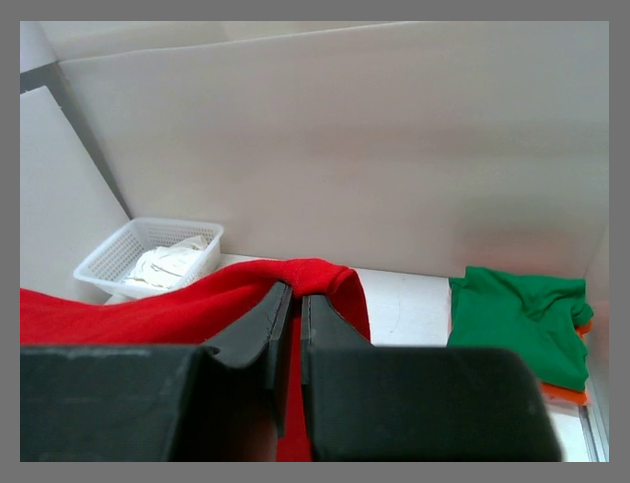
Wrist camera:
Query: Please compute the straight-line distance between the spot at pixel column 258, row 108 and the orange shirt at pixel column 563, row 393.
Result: 29.5 in
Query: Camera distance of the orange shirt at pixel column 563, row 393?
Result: 22.9 in
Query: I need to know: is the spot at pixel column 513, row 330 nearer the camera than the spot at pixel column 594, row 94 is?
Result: nope
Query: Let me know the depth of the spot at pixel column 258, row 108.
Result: 28.5 in
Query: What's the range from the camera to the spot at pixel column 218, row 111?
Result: 29.8 in
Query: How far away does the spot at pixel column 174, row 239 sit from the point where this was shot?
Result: 42.3 in
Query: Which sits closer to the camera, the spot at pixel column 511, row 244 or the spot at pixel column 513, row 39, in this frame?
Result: the spot at pixel column 513, row 39
